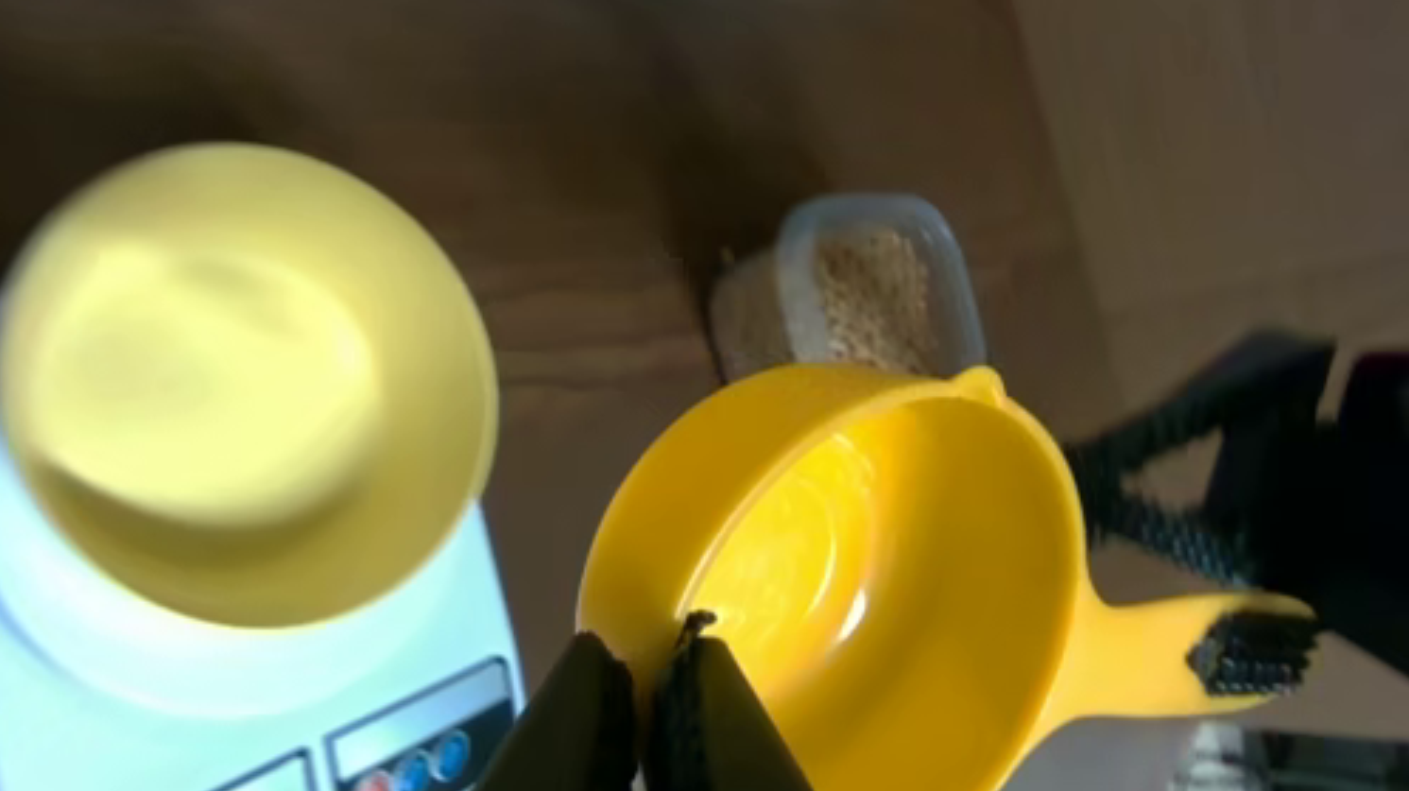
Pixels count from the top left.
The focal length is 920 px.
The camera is 30 cm above the tabletop.
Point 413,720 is 2 cm above the tabletop.
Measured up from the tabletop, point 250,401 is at 4 cm.
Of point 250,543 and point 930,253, point 930,253 is higher.
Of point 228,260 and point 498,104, point 498,104 is lower.
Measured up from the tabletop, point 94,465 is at 4 cm.
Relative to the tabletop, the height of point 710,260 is 0 cm.
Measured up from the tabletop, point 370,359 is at 5 cm.
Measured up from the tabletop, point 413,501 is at 7 cm.
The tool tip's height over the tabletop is 23 cm.
